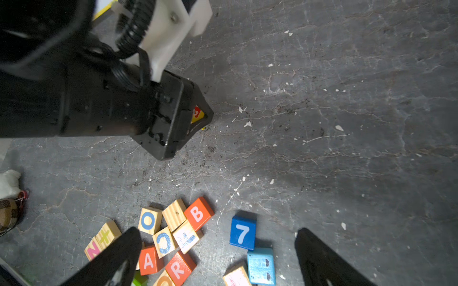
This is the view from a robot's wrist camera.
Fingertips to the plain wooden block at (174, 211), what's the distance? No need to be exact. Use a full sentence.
The gap from the gripper tips to the plain wooden block at (174, 211) is around 15 cm.
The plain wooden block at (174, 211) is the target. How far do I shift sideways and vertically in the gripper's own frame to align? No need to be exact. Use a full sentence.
The in-plane displacement from the gripper axis to the plain wooden block at (174, 211) amounts to 7 cm to the left and 9 cm down.
